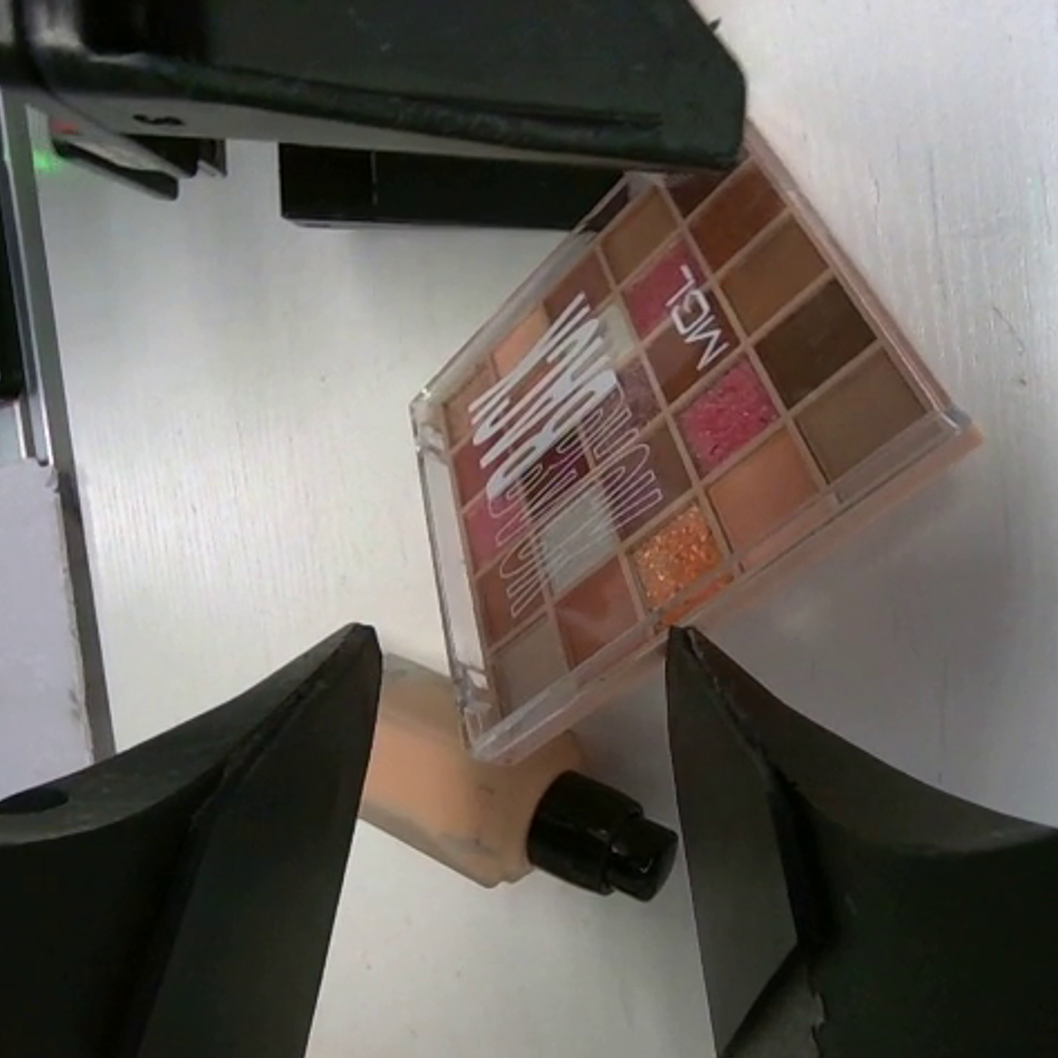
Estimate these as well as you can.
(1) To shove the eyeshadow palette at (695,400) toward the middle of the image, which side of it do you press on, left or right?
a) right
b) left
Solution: a) right
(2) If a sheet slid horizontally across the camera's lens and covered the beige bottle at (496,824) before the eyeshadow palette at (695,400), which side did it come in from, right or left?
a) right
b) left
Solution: b) left
